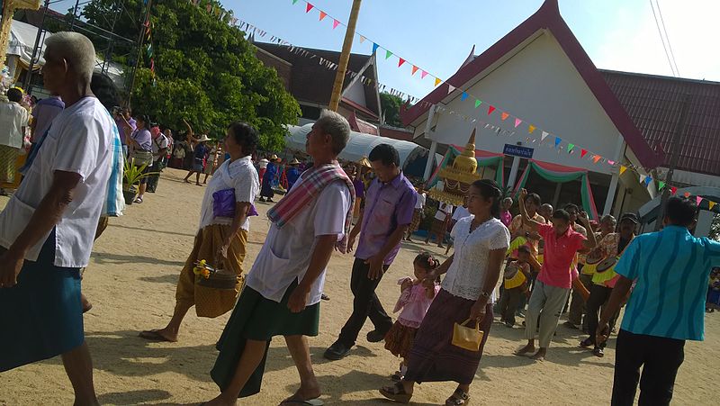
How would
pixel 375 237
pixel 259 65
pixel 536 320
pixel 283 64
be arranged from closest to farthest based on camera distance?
1. pixel 375 237
2. pixel 536 320
3. pixel 259 65
4. pixel 283 64

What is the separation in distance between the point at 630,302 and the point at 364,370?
2.19 m

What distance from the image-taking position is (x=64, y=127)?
288cm

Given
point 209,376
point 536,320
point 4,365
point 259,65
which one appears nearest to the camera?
point 4,365

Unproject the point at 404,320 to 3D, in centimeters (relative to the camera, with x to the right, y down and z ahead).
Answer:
(37, 97, 529)

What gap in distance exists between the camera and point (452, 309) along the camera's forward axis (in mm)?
4652

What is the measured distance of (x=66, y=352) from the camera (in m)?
3.04

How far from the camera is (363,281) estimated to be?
557 centimetres

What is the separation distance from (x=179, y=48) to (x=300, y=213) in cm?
2267

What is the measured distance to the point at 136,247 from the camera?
27.1 ft

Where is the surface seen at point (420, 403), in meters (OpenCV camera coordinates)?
(0.46, 1.53, 4.88)

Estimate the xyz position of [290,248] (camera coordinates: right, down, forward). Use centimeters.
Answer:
(-40, 26, 369)

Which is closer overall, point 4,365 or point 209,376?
point 4,365

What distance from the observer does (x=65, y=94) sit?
3041mm

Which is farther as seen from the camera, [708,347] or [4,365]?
[708,347]

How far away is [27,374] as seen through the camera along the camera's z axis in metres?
3.79

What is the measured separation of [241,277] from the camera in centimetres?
491

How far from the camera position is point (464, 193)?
17047 millimetres

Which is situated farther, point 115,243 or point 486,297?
point 115,243

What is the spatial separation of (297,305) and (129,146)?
8.42 m

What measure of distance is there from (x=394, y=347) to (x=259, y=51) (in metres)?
31.1

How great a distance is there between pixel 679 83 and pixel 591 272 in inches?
738

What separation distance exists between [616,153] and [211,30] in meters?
15.6
